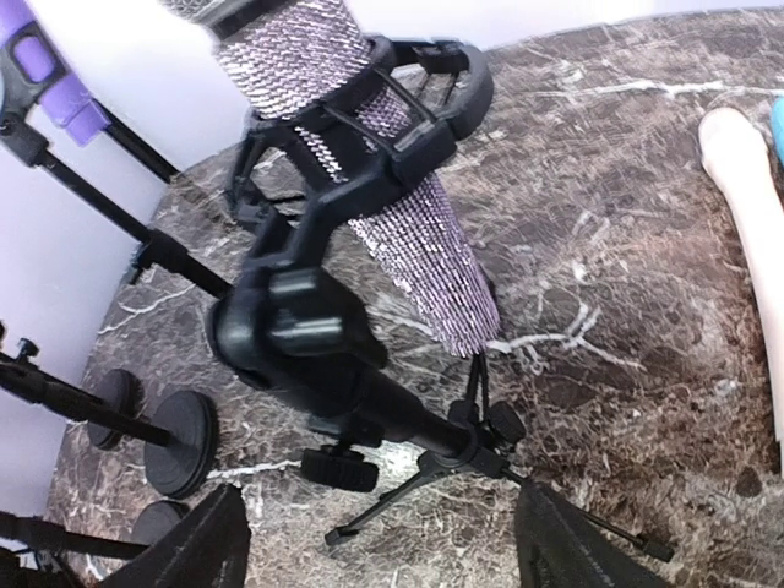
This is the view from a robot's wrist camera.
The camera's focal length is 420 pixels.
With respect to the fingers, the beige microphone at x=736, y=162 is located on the right.
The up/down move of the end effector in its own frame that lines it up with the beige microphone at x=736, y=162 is 8.1 centimetres up.
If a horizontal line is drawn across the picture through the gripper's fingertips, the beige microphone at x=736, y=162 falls above it.
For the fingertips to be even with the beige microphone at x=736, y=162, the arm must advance 13.9 centimetres.
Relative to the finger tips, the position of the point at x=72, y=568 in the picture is lower.
